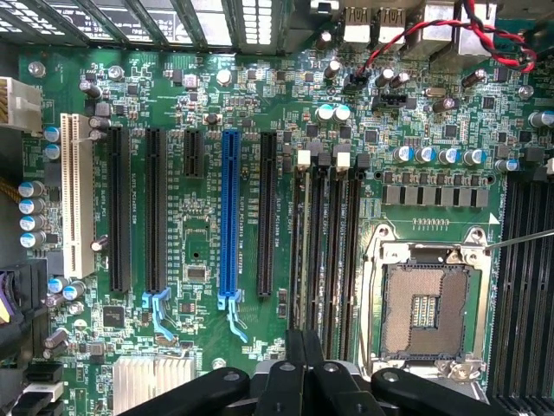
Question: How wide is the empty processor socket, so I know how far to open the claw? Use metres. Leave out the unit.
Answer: 0.050

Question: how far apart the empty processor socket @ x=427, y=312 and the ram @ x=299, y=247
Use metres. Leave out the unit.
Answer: 0.088

